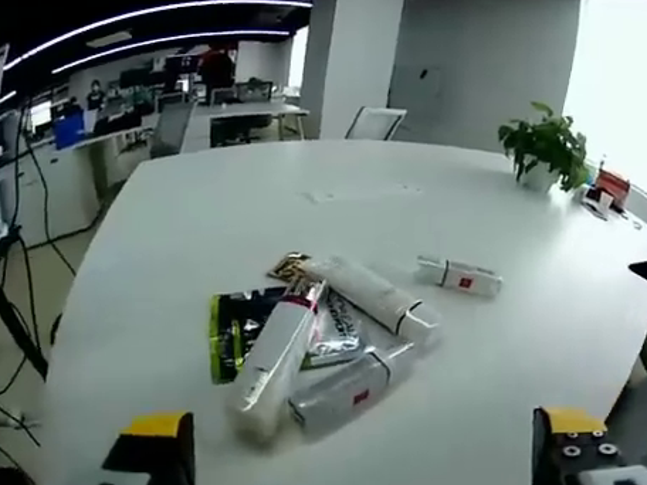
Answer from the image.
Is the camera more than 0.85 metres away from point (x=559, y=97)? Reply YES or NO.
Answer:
YES
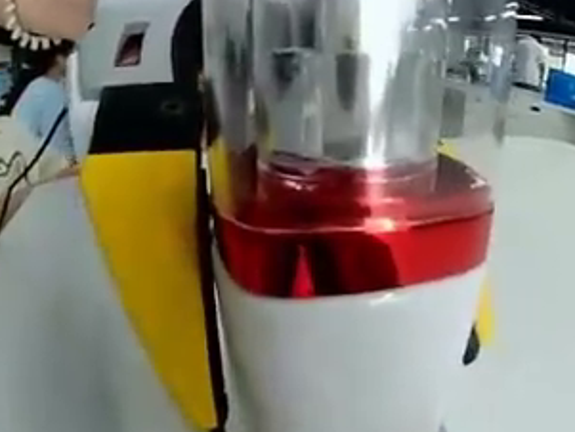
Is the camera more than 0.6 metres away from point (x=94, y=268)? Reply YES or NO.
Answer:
NO
